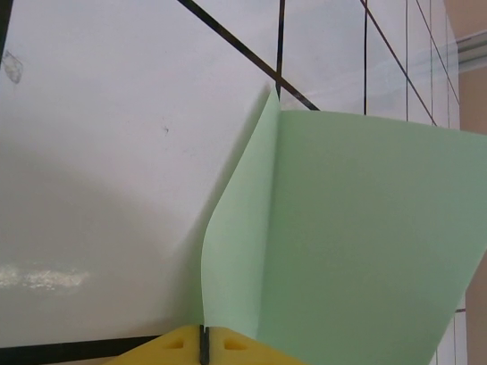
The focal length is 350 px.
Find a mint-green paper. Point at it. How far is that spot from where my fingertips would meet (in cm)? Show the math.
Where the fingertips would meet: at (204, 344), depth ~ 9.4 cm
Mint-green paper: at (345, 243), depth ~ 12.7 cm
Forward = object depth - fingertip depth = 12.7 - 9.4 = 3.3 cm
Right of the fingertips ~ 5.1 cm
Down from the fingertips ~ -2.4 cm
Distance = sqrt(forward**2 + right**2 + down**2) = sqrt(3.3**2 + 5.1**2 + (-2.4)**2) = 6.5 cm
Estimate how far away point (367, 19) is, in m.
0.232
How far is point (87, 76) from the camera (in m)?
0.081
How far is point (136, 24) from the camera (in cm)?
9.2
